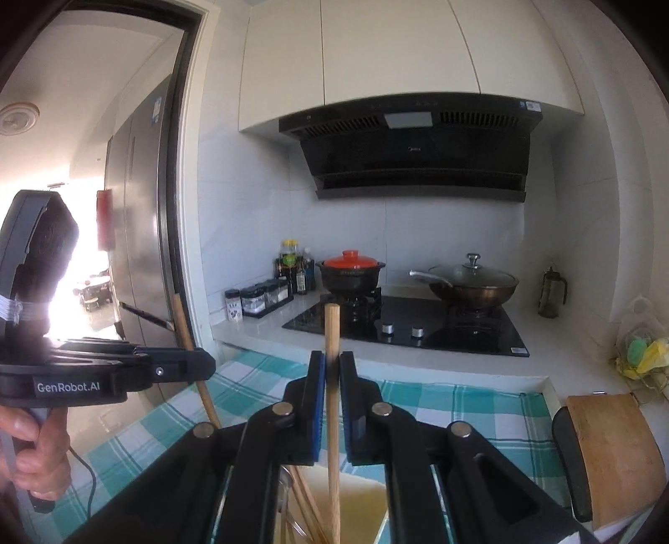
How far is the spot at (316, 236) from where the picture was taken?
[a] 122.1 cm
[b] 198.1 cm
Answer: a
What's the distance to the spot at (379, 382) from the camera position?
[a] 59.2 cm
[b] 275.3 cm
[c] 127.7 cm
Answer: a
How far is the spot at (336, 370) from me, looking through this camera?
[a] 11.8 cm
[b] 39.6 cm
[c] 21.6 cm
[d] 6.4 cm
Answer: a
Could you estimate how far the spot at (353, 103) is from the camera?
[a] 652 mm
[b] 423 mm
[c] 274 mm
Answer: a
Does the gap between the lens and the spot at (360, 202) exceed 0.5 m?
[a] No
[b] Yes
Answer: b
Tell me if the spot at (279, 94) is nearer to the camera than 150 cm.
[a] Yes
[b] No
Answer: a
